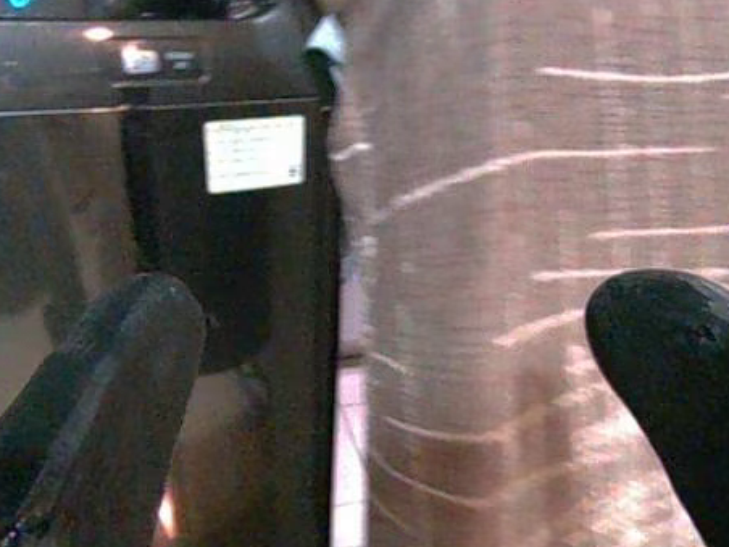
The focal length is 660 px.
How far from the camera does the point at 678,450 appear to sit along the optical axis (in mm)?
84

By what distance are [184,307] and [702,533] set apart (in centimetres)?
7.5

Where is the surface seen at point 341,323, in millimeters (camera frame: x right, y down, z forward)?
(-16, 35, 452)

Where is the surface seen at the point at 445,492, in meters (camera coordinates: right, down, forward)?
(0.020, 0.054, 0.160)

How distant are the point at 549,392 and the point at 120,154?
0.942 ft

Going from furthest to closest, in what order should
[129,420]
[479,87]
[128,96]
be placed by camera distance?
[128,96] → [479,87] → [129,420]

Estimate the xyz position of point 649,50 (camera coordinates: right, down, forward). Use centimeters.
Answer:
(7.3, -5.7, 16.7)

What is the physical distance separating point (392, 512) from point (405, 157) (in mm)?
89

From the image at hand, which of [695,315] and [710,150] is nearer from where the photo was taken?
[695,315]

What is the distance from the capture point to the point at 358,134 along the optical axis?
17.8cm

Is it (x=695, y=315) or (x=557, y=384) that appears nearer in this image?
(x=695, y=315)

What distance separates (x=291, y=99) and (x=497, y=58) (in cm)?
23.6

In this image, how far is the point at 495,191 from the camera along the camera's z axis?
0.156 metres

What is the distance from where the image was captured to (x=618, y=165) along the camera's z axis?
0.164m

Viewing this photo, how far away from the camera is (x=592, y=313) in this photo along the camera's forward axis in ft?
0.342

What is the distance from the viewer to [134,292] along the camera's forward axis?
88mm

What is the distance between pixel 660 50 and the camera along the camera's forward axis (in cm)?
16.8

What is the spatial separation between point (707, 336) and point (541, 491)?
9.8 centimetres

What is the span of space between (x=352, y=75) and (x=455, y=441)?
0.329 feet

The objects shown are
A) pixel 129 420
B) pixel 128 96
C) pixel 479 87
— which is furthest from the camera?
pixel 128 96

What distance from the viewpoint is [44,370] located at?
7.1cm

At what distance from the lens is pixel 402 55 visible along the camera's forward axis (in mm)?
165
